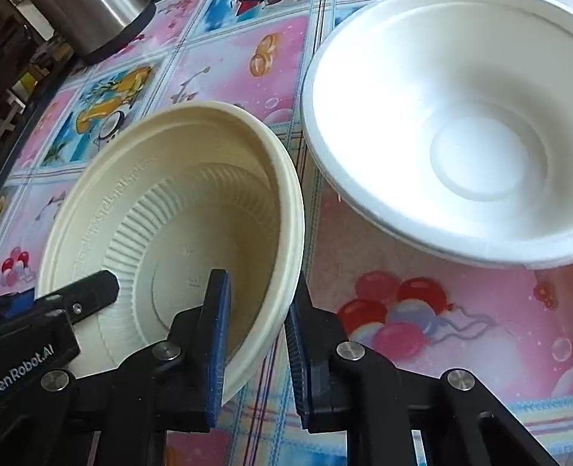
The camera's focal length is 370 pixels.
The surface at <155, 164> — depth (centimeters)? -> 17
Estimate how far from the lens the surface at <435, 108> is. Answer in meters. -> 0.17
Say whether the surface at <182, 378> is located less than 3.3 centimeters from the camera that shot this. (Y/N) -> N
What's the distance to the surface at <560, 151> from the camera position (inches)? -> 6
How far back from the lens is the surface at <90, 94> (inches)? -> 13
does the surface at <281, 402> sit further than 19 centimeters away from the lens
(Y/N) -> N
